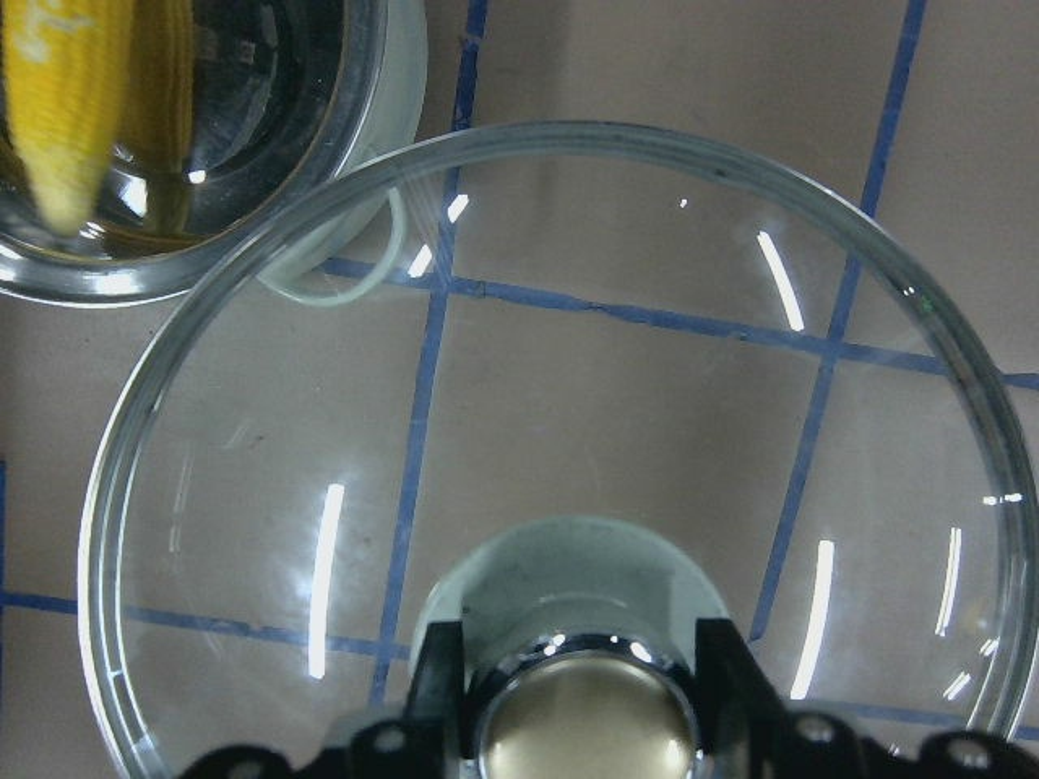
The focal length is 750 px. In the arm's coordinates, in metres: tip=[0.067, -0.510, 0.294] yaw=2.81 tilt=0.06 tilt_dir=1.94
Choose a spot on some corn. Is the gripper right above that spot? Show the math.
Corn: at (67, 47)
Spot straight below the gripper: (579, 663)
Gap right in the picture ≈ -0.188 m
Gap up in the picture ≈ 0.180 m
Picture right, in the arm's axes = (cos(yaw), sin(yaw)) = (cos(2.81), sin(2.81)) = (-0.946, 0.326)
Picture up, in the arm's axes = (-sin(yaw), cos(yaw)) = (-0.326, -0.946)
Move = gap right × picture right + gap up × picture up = -0.188 × (-0.946, 0.326) + 0.180 × (-0.326, -0.946) = (0.119, -0.232) m
Goal = tip + move = (0.067, -0.510) + (0.119, -0.232) = (0.186, -0.742) m
Distance to move = √(0.119² + (-0.232)²) = 0.261 m
Lined up (within 0.02 m)? 0.261 ≥ 0.02, so no
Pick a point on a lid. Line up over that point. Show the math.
Lid: at (593, 320)
Spot straight below the gripper: (579, 663)
Gap right in the picture ≈ 0.040 m
Gap up in the picture ≈ 0.056 m
Picture right, in the arm's axes = (cos(yaw), sin(yaw)) = (cos(2.81), sin(2.81)) = (-0.946, 0.326)
Picture up, in the arm's axes = (-sin(yaw), cos(yaw)) = (-0.326, -0.946)
Move = gap right × picture right + gap up × picture up = 0.040 × (-0.946, 0.326) + 0.056 × (-0.326, -0.946) = (-0.056, -0.040) m
Goal = tip + move = (0.067, -0.510) + (-0.056, -0.040) = (0.011, -0.550) m
Distance to move = √((-0.056)² + (-0.040)²) = 0.069 m
Lined up before moving (within 0.02 m)? 0.069 ≥ 0.02, so no
